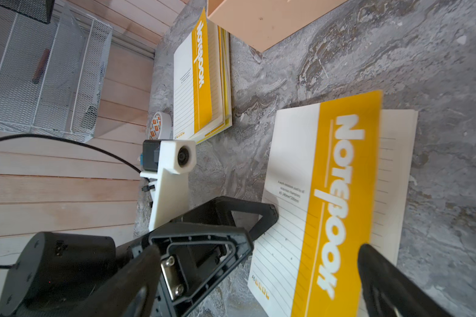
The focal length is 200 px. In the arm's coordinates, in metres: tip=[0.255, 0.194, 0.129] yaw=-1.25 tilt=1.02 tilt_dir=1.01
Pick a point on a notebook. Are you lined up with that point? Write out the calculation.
Notebook: at (339, 155)
Where the gripper would land if lowered vertically: (361, 230)
Offset right in the picture ≈ -0.013 m
Offset up in the picture ≈ 0.062 m
Picture right, in the arm's axes = (cos(yaw), sin(yaw)) = (cos(-1.25), sin(-1.25)) = (0.315, -0.949)
Picture up, in the arm's axes = (-sin(yaw), cos(yaw)) = (0.949, 0.315)
Move = offset right × picture right + offset up × picture up = -0.013 × (0.315, -0.949) + 0.062 × (0.949, 0.315) = (0.055, 0.032) m
Goal = tip + move = (0.255, 0.194) + (0.055, 0.032) = (0.310, 0.226) m
Length of the move = √(0.055² + 0.032²) = 0.064 m
Lined up (within 0.02 m)? 0.064 ≥ 0.02, so no
